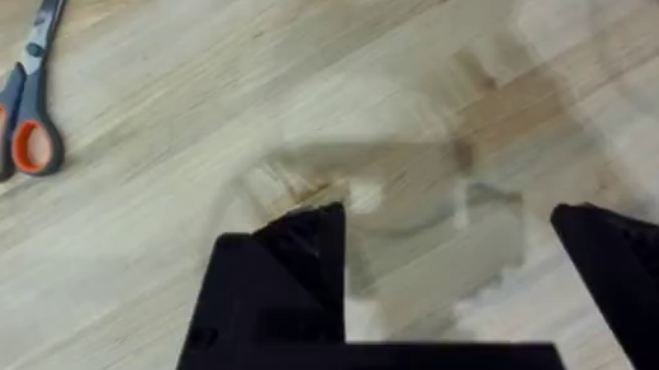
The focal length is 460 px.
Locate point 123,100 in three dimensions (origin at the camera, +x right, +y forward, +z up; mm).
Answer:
(-180, 411, 74)

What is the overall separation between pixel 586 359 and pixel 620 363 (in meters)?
0.029

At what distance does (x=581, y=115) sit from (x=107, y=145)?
1.356 ft

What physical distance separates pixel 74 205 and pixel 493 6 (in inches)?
15.96

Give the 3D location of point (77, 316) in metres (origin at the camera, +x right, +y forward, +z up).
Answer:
(-0.217, 0.407, -0.113)

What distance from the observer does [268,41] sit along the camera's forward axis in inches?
16.00

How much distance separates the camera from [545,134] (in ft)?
1.289

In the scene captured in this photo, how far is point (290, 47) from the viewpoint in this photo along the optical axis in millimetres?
405

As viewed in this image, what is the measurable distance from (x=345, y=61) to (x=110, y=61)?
0.207 metres

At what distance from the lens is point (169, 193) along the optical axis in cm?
40.7

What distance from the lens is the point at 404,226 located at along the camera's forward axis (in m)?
0.396

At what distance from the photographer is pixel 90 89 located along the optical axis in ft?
1.353

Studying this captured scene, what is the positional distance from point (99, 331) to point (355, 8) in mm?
358

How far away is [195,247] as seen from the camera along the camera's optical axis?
0.404m

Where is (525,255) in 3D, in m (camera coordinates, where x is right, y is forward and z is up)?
(0.168, 0.391, -0.060)

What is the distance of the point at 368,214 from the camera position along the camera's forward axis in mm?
398

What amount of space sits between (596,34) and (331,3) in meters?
0.233

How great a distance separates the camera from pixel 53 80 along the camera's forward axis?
414 mm
